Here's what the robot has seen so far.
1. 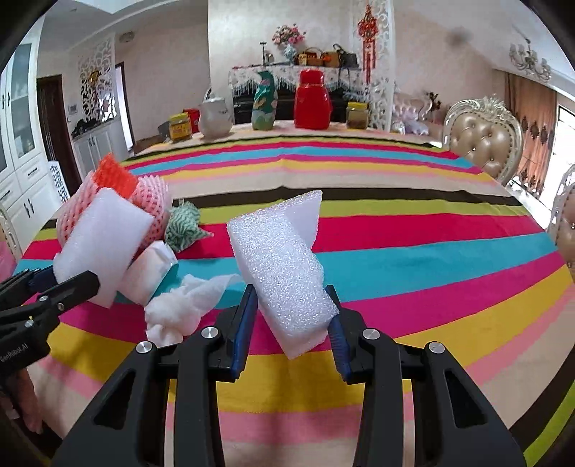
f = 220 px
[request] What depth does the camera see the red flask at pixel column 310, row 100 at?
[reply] approximately 26.5 inches
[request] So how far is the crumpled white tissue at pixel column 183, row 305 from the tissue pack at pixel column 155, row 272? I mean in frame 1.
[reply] approximately 2.6 inches
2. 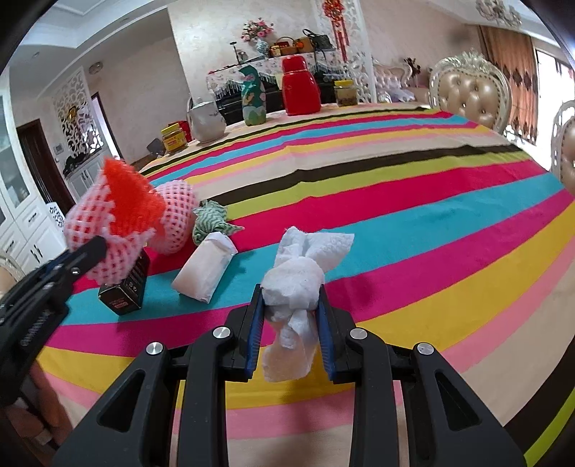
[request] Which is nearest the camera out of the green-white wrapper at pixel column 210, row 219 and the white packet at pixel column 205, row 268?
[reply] the white packet
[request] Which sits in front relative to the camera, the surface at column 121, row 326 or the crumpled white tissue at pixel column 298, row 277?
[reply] the crumpled white tissue at pixel column 298, row 277
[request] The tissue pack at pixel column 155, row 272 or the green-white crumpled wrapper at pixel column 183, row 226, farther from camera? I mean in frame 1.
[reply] the green-white crumpled wrapper
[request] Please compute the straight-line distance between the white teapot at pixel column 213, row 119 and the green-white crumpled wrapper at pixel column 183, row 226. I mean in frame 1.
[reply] approximately 22.8 inches
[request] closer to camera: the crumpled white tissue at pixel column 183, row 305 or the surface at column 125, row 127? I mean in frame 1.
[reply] the crumpled white tissue at pixel column 183, row 305
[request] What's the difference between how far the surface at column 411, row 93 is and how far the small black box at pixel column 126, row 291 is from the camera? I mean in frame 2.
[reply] approximately 77.7 inches
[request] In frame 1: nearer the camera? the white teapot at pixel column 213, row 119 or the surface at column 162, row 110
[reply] the white teapot at pixel column 213, row 119
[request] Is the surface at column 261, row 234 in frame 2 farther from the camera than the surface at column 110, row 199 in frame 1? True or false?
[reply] true
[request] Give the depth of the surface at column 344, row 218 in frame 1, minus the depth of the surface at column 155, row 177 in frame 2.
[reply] -10.1 inches
